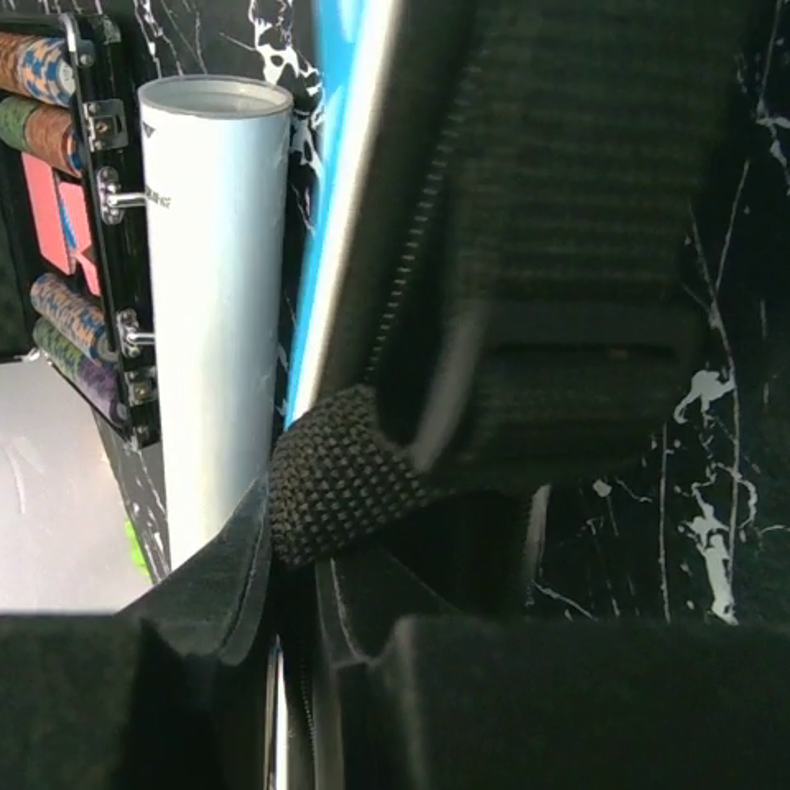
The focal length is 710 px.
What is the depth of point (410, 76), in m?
0.072
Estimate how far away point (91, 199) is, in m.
0.453
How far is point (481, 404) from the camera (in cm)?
7.8
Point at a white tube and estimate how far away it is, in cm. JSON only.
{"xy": [213, 116], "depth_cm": 28.5}
